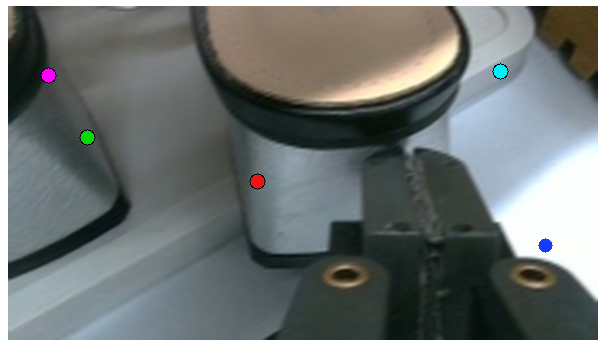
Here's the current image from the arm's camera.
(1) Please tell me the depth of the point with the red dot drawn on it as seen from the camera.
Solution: 10.8 cm.
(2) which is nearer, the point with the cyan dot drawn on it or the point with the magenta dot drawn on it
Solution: The point with the magenta dot drawn on it.
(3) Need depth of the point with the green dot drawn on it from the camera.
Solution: 14.0 cm.
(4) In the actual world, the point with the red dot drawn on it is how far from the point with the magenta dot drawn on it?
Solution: 5.2 cm.
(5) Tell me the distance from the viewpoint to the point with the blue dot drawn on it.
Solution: 14.5 cm.
